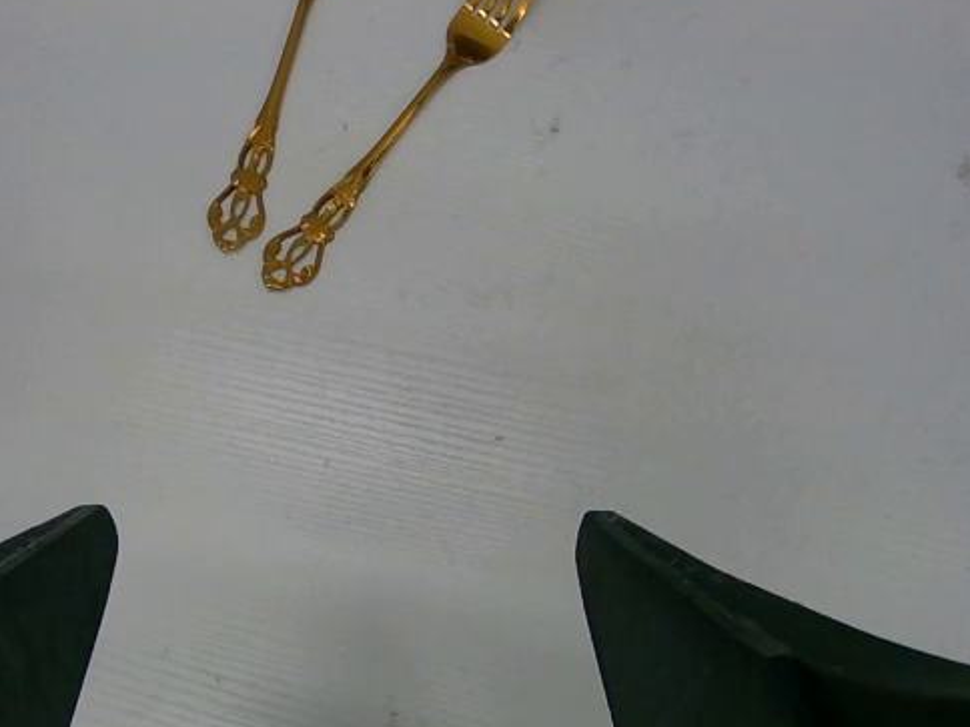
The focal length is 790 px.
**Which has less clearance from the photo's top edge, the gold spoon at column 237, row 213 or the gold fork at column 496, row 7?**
The gold fork

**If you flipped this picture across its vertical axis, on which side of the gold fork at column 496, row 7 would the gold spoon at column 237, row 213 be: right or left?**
Right

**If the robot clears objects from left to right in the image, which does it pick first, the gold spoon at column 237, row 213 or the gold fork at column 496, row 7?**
The gold spoon

